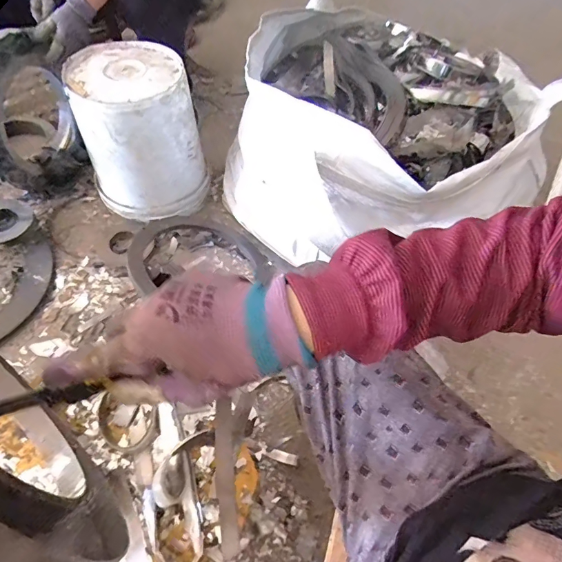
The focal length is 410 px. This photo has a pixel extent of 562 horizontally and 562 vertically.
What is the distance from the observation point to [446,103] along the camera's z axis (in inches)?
32.65

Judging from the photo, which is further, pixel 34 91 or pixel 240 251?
pixel 34 91

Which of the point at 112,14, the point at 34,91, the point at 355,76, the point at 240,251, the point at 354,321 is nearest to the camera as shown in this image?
the point at 354,321

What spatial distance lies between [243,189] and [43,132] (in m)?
0.748

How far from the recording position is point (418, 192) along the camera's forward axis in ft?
2.225

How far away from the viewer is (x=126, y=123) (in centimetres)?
85.7

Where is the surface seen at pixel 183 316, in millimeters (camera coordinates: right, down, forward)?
(-57, 21, 240)

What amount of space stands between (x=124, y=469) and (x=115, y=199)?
0.755m

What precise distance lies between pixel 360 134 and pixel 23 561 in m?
0.647

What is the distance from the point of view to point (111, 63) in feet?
3.093

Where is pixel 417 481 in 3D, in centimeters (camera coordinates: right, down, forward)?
(14.9, 21.9, 44.4)

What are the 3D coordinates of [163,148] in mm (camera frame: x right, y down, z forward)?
(-273, -308, 947)

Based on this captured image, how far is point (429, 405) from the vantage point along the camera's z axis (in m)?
0.477

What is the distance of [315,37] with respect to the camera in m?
1.087

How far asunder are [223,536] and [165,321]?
1.415 ft

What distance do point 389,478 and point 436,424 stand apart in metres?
0.082

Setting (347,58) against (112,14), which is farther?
(112,14)

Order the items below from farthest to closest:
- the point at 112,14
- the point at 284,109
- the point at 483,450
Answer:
the point at 112,14 → the point at 284,109 → the point at 483,450

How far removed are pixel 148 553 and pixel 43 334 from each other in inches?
24.83

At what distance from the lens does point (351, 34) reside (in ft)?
3.161

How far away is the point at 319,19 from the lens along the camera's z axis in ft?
3.481

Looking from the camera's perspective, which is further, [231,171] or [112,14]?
[112,14]

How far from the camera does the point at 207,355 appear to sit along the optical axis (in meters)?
0.240
